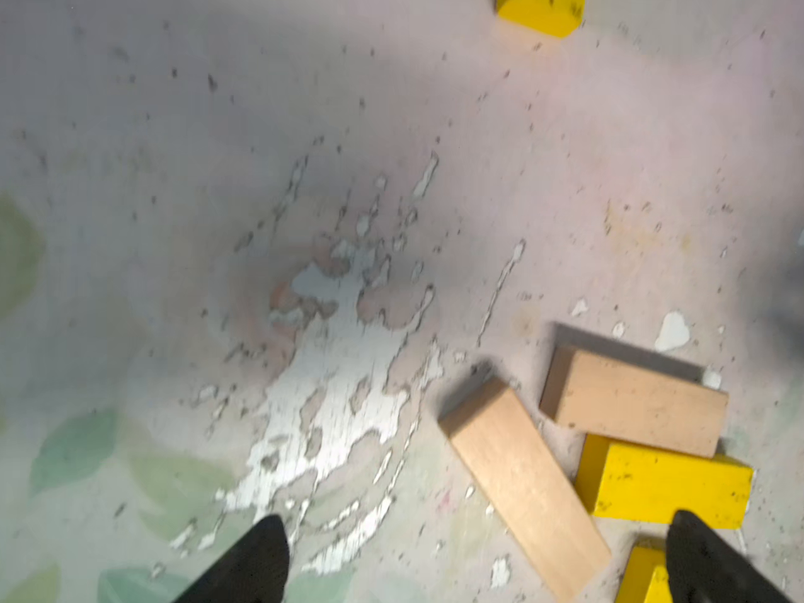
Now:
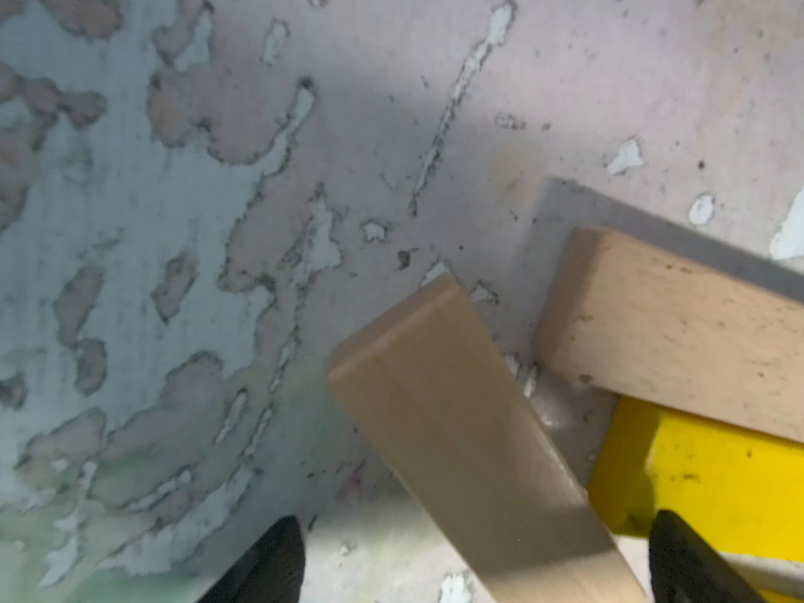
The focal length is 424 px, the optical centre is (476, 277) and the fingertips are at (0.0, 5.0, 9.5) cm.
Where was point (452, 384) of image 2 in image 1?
[508, 434]
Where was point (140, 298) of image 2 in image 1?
[343, 402]
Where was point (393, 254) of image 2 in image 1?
[468, 367]
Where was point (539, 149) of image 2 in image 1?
[538, 308]
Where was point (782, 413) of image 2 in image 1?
[670, 436]
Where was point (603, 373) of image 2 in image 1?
[580, 422]
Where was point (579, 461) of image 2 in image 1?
[568, 475]
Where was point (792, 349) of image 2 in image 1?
[670, 401]
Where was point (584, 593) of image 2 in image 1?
[579, 555]
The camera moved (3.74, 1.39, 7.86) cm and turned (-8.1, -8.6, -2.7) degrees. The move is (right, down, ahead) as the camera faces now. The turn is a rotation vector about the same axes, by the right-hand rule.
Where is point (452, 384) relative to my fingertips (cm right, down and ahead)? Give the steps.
In image 1: (508, 434)
Lens distortion: small
Corrected for the turn = (508, 434) rotated by (8.1, 8.6, 2.7) degrees = (565, 374)
Parallax in x = 565 − 452 = 113 px
Pixels from centre = 565 − 476 = 89 px
Depth = (focal length × move right − pixels from centre × move ahead) / parallax = (424 × 3.74 − 89 × 7.86) / 113 = (1585.76 − 699.54) / 113 = 886.22 / 113 = 7.8 cm
Right of the camera ≈ -0.5 cm
Down from the camera ≈ 1.8 cm
Offset = (right, down, depth) − fingertips = (-0.5, 1.8, 7.8) − (0.0, 5.0, 9.5) = (-0.5, -3.2, -1.7) cm
If I closed now, would that point be between the fingertips? no
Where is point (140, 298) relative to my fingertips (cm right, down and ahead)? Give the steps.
In image 1: (343, 402)
Lens distortion: small
Corrected for the turn = (343, 402) rotated by (8.1, 8.6, 2.7) degrees = (409, 331)
Parallax in x = 409 − 140 = 269 px
Pixels from centre = 409 − 476 = -67 px
Depth = (focal length × move right − pixels from centre × move ahead) / parallax = (424 × 3.74 − (-67) × 7.86) / 269 = (1585.76 − (-526.62)) / 269 = 2112.38 / 269 = 7.9 cm
Right of the camera = (x − centre x) × depth / focal length = (140 − 476) × 7.9 / 424 = -6.3 cm
Down from the camera = (y − centre y) × depth / focal length = (298 − 277) × 7.9 / 424 = 0.4 cm
Offset = (right, down, depth) − fingertips = (-6.3, 0.4, 7.9) − (0.0, 5.0, 9.5) = (-6.3, -4.6, -1.6) cm
If I closed now, would that point be between the fingertips? no
